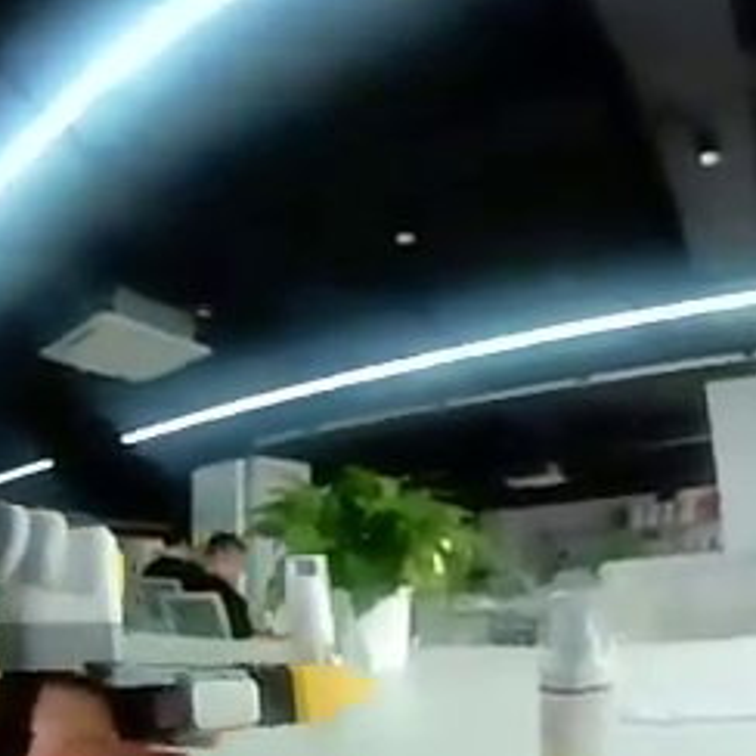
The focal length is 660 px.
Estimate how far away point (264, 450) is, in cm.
588.3
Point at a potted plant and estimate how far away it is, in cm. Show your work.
Location: (388, 540)
Edges: (277, 497), (414, 588)
Size in the image = √((414 - 277)² + (588 - 497)²) = 164 px
Physical size ≈ 25.0 cm
Depth = focal length × physical size / size in the image = 660 × 25.0 / 164 = 100.6 cm
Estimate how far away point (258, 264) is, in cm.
345.4
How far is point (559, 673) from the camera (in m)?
0.27
